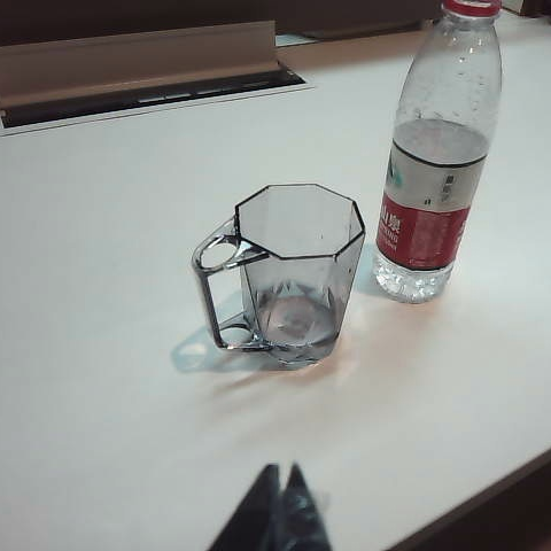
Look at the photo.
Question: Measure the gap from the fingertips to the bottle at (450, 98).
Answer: 0.271 m

